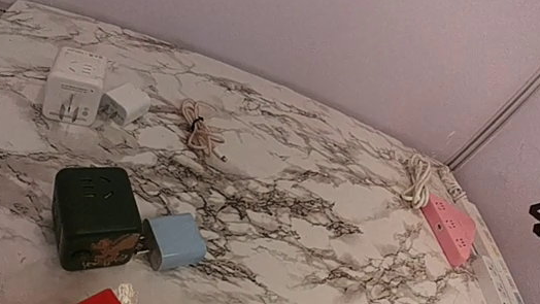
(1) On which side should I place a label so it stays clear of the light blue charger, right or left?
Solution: right
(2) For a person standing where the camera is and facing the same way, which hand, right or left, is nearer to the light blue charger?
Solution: left
